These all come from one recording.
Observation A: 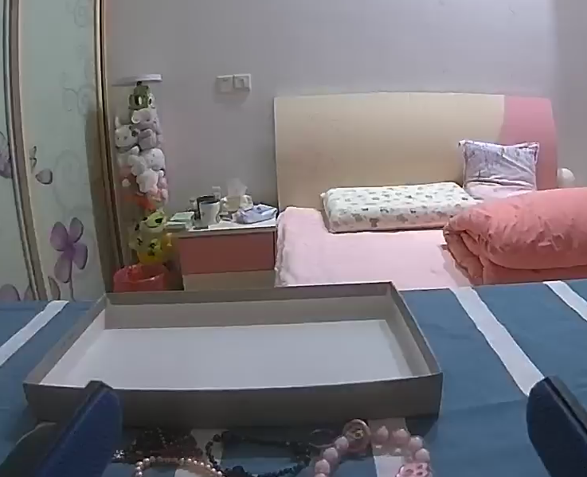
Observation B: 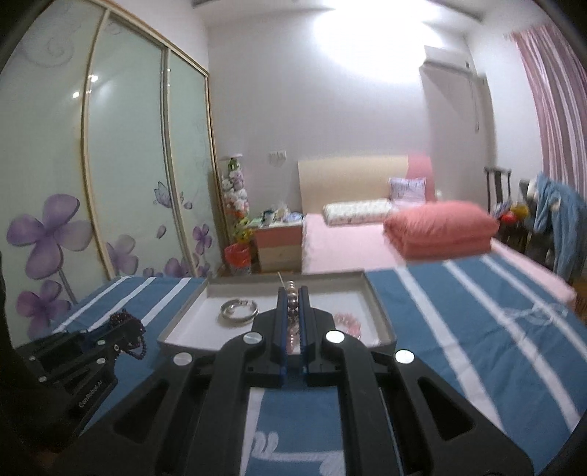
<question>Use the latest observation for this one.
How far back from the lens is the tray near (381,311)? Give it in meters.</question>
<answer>0.30m, roughly.</answer>
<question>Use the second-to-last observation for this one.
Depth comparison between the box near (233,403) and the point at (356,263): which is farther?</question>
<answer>It would be the point at (356,263).</answer>
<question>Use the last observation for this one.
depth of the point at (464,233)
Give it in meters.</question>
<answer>1.03m, roughly.</answer>
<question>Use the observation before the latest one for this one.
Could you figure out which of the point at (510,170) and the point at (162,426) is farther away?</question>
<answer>Looks like the point at (510,170).</answer>
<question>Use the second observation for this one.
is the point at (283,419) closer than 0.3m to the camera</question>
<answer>Yes</answer>
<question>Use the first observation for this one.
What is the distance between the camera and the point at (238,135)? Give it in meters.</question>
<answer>It's 2.41m away.</answer>
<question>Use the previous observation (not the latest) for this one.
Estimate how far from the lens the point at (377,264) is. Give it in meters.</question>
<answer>The point at (377,264) sits about 1.61m away.</answer>
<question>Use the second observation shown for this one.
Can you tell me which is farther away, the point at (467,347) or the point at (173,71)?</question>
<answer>The point at (173,71) is further.</answer>
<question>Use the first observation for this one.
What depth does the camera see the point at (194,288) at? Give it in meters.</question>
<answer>The depth is 2.23m.</answer>
